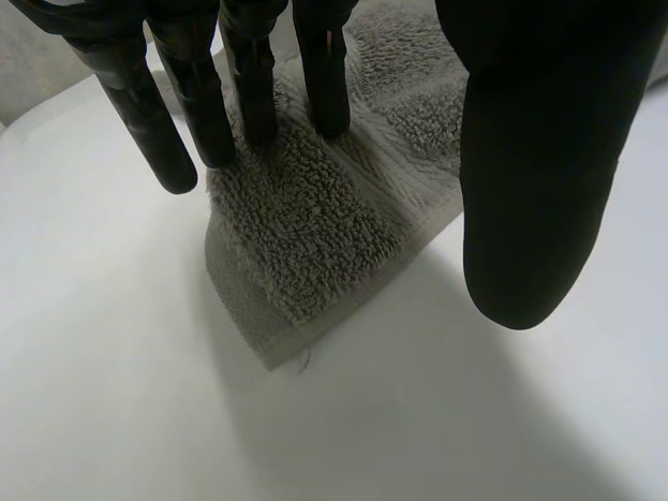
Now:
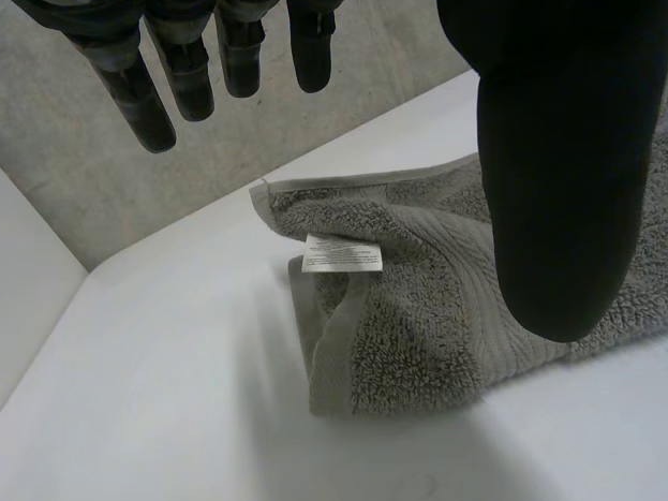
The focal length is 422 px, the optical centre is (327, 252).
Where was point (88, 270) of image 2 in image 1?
[5, 124]
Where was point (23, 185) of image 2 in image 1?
out of view
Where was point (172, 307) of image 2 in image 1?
[100, 138]
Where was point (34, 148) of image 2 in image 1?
out of view
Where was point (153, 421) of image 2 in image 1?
[93, 209]
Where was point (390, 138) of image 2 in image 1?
out of view
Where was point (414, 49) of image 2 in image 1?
out of view
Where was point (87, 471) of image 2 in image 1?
[39, 248]
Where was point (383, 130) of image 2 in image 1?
out of view
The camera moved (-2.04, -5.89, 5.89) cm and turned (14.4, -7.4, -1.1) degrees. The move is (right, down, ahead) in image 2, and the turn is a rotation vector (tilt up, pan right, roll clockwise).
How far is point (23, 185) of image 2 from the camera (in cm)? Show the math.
Same point in image 1: out of view, so can't triangulate
Depth by eye: about 59.1 cm
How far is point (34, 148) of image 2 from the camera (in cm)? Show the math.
Same point in image 1: out of view, so can't triangulate
Depth by eye: about 57.9 cm
